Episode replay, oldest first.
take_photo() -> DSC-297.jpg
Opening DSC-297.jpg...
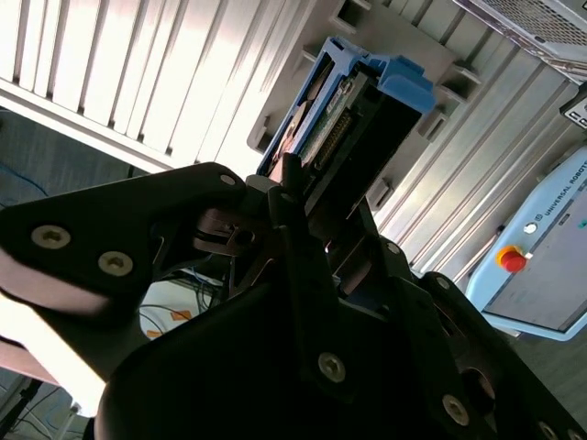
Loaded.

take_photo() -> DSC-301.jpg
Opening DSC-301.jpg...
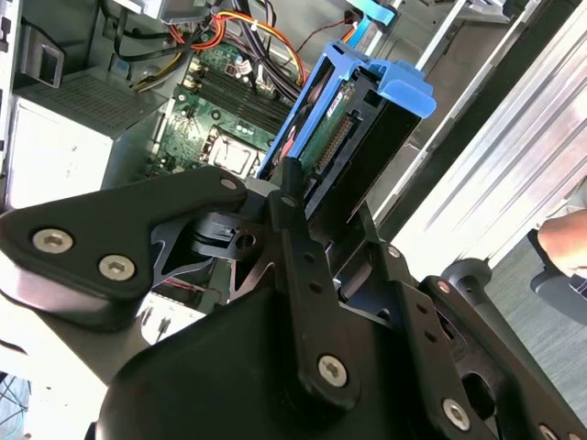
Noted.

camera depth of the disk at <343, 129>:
131 mm
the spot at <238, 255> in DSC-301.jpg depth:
116 mm
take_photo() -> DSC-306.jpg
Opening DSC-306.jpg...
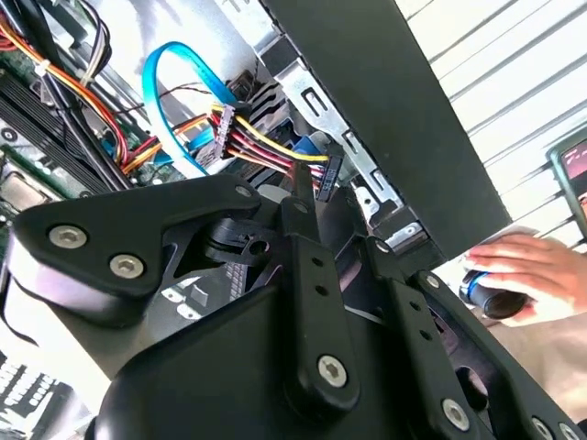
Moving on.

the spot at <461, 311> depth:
108 mm
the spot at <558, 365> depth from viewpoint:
484 mm
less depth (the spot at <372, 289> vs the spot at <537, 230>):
The spot at <372, 289>
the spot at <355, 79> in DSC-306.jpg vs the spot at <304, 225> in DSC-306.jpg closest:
The spot at <304, 225> in DSC-306.jpg
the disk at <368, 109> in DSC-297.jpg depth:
116 mm
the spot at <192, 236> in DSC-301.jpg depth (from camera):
105 mm
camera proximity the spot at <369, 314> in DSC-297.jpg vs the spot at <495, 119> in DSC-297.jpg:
The spot at <369, 314> in DSC-297.jpg
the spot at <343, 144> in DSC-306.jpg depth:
152 mm
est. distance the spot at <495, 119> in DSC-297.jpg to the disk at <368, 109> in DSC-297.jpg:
416 mm
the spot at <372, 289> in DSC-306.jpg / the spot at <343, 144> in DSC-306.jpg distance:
70 mm
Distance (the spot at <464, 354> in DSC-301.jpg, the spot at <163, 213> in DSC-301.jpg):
88 mm
